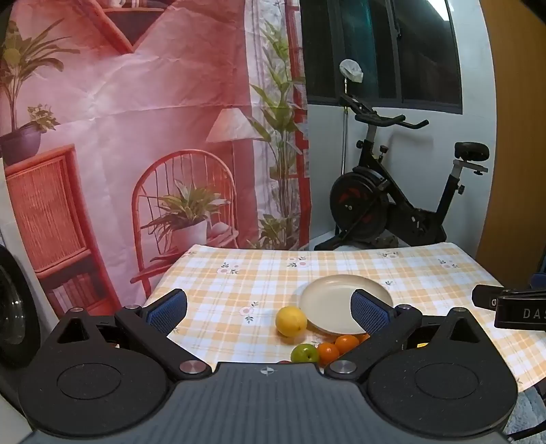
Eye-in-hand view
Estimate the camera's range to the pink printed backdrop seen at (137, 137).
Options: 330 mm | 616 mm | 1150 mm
616 mm
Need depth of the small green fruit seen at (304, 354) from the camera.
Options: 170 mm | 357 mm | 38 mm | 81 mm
357 mm
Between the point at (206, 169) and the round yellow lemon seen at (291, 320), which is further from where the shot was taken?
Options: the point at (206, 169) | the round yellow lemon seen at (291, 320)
the point at (206, 169)
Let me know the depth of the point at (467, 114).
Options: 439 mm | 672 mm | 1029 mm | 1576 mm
1029 mm
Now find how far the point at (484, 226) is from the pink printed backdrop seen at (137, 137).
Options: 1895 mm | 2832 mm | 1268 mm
1268 mm
